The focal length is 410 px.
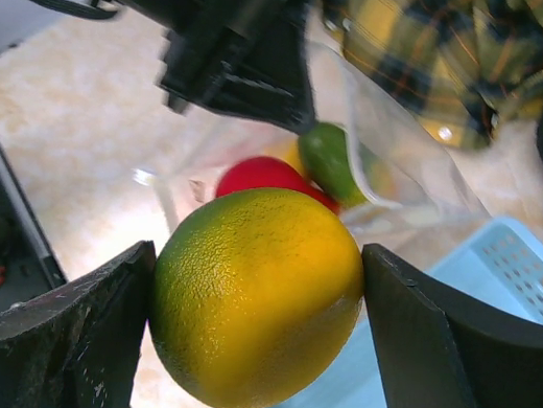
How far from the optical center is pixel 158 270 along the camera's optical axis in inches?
4.89

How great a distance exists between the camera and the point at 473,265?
1.387ft

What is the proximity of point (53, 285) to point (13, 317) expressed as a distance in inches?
16.47

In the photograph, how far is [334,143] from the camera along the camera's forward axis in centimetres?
36.2

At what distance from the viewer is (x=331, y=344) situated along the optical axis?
0.13 m

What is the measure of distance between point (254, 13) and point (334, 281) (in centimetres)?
10.8

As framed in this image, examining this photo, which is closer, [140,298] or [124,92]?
[140,298]

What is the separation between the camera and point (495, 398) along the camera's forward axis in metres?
0.06

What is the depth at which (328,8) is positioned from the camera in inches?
20.21

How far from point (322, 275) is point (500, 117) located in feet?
1.31

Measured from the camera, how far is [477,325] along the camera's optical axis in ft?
0.24

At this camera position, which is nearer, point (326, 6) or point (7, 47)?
point (326, 6)

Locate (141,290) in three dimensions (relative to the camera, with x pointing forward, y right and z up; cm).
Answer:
(12.3, -3.9, -2.6)

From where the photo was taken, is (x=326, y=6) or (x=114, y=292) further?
(x=326, y=6)

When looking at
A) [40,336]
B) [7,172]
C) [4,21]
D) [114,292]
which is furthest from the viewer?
[4,21]

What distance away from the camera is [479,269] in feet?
1.38

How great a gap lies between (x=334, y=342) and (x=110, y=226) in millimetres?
394

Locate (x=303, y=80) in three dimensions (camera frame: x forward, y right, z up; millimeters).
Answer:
(214, 17, 65)

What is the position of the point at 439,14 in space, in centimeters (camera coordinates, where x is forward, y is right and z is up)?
(46.6, 19.5, 22.1)

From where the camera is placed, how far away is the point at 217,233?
11.9 centimetres

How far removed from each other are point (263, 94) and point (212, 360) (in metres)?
0.15

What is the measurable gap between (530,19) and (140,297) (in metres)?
0.51

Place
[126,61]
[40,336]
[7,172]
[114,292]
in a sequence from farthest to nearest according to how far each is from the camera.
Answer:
1. [126,61]
2. [7,172]
3. [114,292]
4. [40,336]
